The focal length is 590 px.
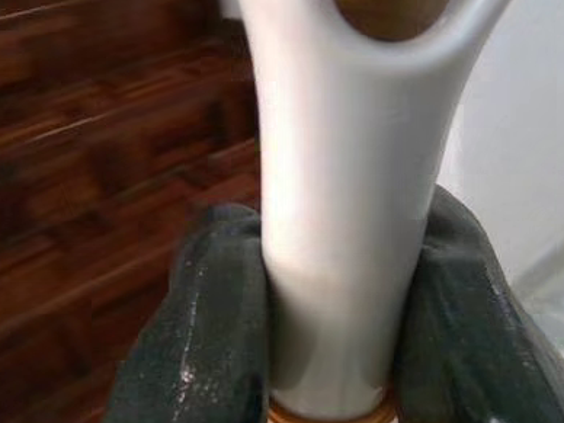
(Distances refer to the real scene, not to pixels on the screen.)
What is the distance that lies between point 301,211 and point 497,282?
0.090ft

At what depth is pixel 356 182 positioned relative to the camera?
0.210 ft

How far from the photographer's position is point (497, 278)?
0.248ft

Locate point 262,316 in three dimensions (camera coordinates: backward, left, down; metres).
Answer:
(-0.071, 0.002, 0.012)

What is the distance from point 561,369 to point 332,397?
0.032 metres

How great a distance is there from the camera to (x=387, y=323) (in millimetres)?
78

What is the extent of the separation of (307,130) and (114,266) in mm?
866

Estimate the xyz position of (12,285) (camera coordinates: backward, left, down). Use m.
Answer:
(-0.878, 0.397, 0.109)

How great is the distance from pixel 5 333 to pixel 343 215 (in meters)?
0.856

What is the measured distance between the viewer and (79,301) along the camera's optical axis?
85.0 cm

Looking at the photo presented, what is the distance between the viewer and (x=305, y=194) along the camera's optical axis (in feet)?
0.217

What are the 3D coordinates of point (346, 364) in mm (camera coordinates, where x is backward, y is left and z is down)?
(-80, -9, 20)

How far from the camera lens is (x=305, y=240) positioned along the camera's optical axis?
0.230ft

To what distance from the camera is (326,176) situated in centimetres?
6.4

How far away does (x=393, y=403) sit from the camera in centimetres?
9.0

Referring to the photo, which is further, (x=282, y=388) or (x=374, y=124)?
(x=282, y=388)

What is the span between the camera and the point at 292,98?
0.199 feet
